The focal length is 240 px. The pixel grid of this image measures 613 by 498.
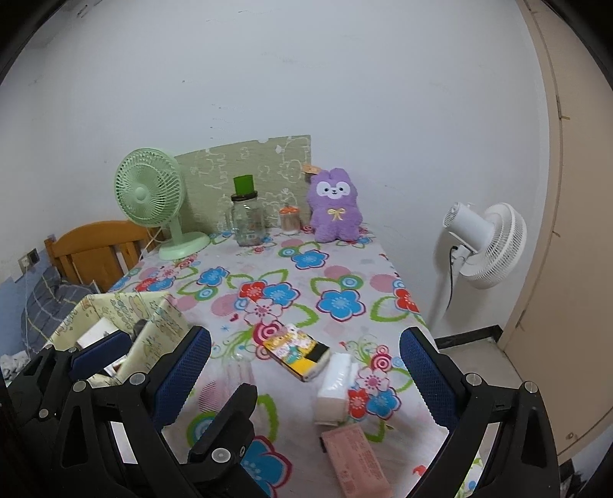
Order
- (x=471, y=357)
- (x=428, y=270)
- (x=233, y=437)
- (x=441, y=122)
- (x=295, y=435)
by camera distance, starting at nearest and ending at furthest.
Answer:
(x=233, y=437) < (x=295, y=435) < (x=441, y=122) < (x=428, y=270) < (x=471, y=357)

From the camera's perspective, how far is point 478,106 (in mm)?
519

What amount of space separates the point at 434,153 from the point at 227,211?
712mm

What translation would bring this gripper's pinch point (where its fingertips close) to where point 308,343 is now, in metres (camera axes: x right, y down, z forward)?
(0.004, 0.064, 0.153)

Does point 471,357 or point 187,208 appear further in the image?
point 471,357

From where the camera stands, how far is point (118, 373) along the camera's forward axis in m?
0.150

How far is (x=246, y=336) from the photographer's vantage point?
0.334 meters

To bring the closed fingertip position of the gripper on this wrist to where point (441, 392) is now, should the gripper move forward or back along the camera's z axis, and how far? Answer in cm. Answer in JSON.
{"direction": "back", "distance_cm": 6.3}

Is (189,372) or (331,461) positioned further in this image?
(331,461)

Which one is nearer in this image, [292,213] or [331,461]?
[331,461]

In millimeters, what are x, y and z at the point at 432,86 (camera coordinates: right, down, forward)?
(412, -565, 516)

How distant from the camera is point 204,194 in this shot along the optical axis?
2.317 ft

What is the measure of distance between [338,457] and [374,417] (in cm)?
6.2

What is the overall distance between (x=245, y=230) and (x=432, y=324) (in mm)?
912

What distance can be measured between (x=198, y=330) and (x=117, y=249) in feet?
3.328

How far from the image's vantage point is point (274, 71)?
52.4 centimetres

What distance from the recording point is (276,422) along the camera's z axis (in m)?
0.210

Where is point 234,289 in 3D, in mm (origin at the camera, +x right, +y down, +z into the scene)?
(-138, 53, 446)

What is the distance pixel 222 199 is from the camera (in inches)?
28.21

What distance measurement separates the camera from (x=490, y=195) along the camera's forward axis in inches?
26.39

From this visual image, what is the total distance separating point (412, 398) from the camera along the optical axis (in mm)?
216

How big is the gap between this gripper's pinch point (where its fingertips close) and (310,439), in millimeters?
155

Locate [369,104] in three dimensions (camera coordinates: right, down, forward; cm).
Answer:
(19.4, -47.1, 57.1)

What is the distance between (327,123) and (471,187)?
556 mm

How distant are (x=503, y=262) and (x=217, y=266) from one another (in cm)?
75.2

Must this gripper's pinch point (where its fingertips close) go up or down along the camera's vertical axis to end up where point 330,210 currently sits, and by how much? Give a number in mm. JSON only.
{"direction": "up", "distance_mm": 169}

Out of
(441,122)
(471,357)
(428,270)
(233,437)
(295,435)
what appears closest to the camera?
(233,437)
